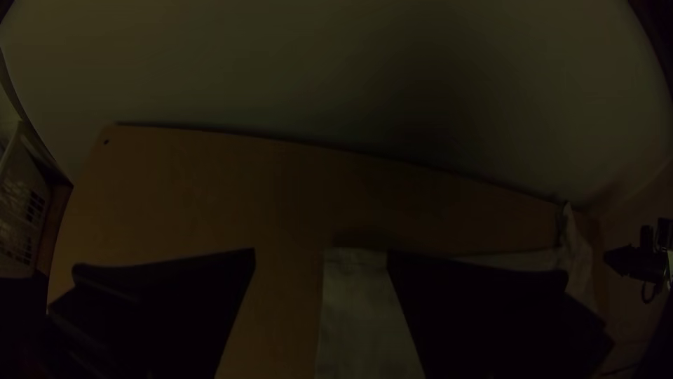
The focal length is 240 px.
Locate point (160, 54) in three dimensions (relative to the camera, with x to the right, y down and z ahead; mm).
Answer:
(-163, -140, 175)

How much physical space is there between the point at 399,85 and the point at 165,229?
26.5 cm

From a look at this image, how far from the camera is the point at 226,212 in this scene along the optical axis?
21.1 centimetres

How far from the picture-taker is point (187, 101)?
0.23 meters

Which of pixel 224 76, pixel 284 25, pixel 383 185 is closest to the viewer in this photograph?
pixel 284 25

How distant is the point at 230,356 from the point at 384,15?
0.30 metres

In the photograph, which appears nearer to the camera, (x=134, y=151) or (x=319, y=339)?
(x=319, y=339)

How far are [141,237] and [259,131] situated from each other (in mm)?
182

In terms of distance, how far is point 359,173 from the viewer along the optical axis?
10.11 inches

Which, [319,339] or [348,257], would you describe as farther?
[348,257]

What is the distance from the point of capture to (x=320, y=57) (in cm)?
19.5

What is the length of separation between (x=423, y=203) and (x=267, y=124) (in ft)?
0.66

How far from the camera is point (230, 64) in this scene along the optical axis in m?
0.20

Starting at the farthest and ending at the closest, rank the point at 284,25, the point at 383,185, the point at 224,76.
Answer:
1. the point at 383,185
2. the point at 224,76
3. the point at 284,25

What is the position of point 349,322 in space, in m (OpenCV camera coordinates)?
(0.023, 0.109, 0.181)

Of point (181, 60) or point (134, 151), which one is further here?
point (134, 151)

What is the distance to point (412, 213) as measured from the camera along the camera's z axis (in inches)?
9.64

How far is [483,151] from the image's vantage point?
286 mm

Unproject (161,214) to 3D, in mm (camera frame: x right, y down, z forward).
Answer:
(-154, 21, 197)

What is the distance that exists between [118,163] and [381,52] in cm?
31.0

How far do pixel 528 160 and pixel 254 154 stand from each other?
1.361 feet

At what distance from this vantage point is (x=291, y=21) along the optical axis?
0.16m

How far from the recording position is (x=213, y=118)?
0.861 feet
